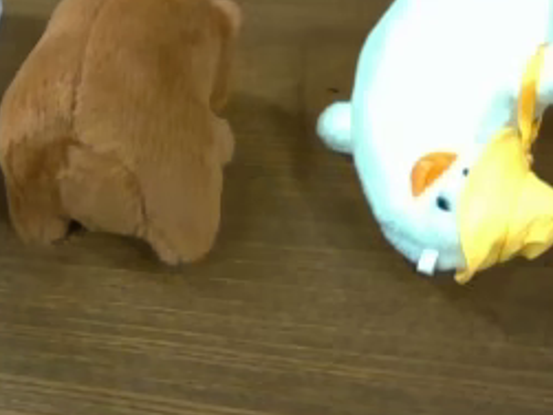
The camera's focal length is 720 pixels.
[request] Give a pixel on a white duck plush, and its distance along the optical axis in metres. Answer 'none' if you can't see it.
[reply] (452, 122), 0.262 m
